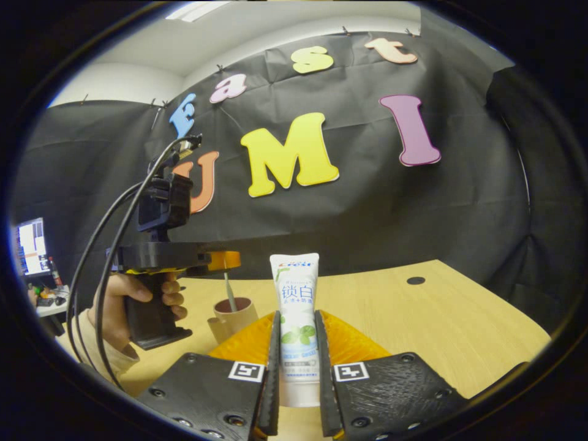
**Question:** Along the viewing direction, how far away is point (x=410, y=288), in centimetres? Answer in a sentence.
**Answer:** The distance between the lens and point (x=410, y=288) is 39.3 centimetres.

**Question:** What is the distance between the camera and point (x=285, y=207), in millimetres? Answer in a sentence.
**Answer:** The estimated depth of point (x=285, y=207) from the camera is 696 millimetres.

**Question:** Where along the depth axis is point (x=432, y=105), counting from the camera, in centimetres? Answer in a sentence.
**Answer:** Relative to the camera, point (x=432, y=105) sits at a depth of 44.8 centimetres.

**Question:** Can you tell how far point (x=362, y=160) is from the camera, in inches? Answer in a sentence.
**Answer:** Seen from the camera, point (x=362, y=160) lies at a depth of 23.3 inches.

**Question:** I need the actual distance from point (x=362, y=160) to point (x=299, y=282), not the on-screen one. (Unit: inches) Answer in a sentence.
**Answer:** The distance from point (x=362, y=160) to point (x=299, y=282) is 22.7 inches.

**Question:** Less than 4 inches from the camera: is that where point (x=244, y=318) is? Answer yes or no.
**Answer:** no

